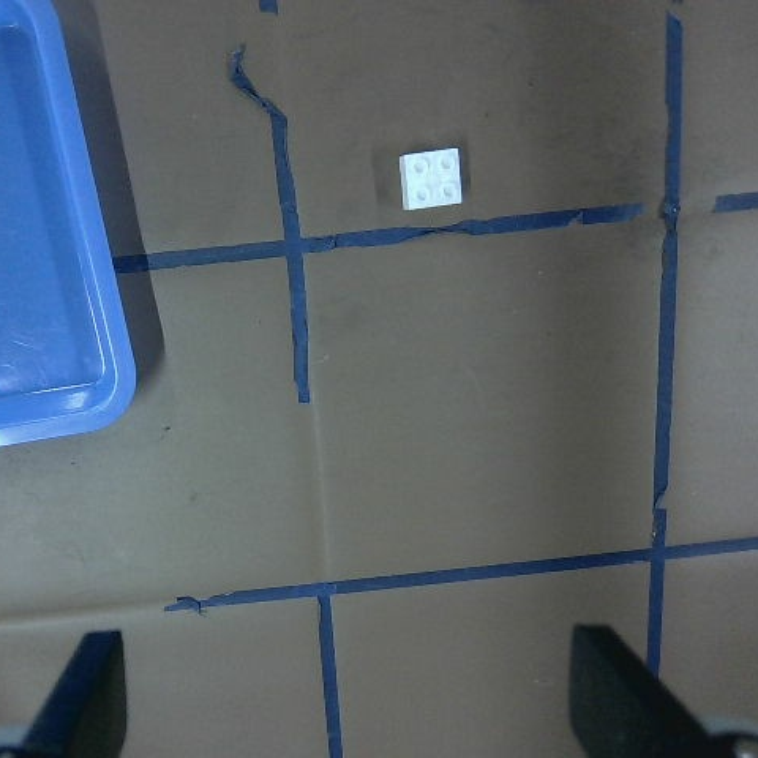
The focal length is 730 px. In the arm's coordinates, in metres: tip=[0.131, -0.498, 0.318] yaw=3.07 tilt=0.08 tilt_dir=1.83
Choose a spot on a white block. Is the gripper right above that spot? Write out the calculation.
White block: pixel (431, 174)
Where the gripper would land: (294, 375)
Error right in the picture: about 0.084 m
Error up in the picture: about 0.121 m
Picture right, in the arm's axes = (cos(yaw), sin(yaw)) = (cos(3.07), sin(3.07)) = (-0.997, 0.072)
Picture up, in the arm's axes = (-sin(yaw), cos(yaw)) = (-0.072, -0.997)
Move = error right * picture right + error up * picture up = 0.084 * (-0.997, 0.072) + 0.121 * (-0.072, -0.997) = (-0.092, -0.115) m
Target = tip + move = (0.131, -0.498) + (-0.092, -0.115) = (0.039, -0.613) m
Distance to move = sqrt((-0.092)^2 + (-0.115)^2) = 0.147 m
Lined up (within 0.02 m)? 0.147 >= 0.02, so no
